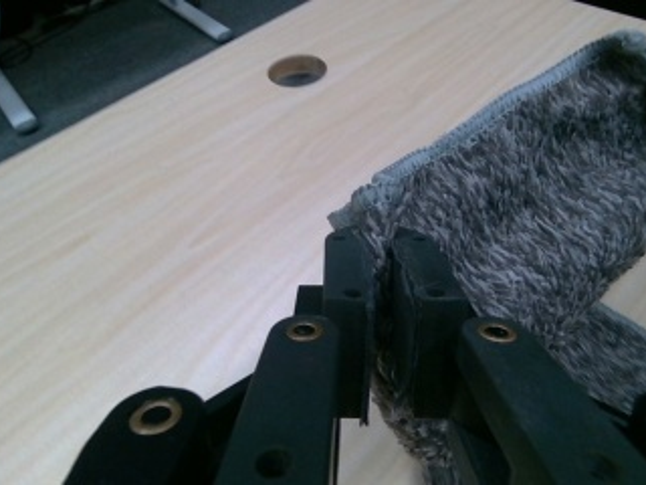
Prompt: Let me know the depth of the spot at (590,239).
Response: 104 millimeters.

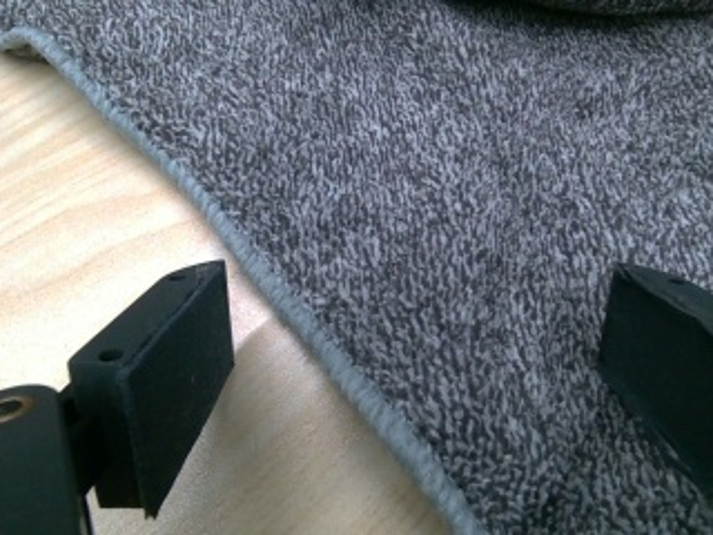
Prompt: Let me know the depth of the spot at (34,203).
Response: 129 millimeters.

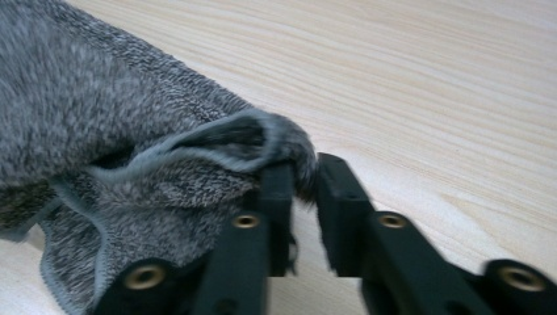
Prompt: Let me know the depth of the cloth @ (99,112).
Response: 108 millimeters.

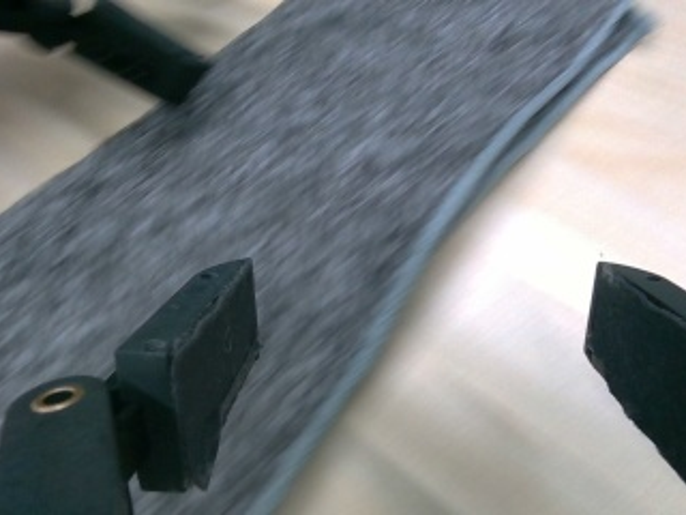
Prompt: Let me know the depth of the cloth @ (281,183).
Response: 175 millimeters.

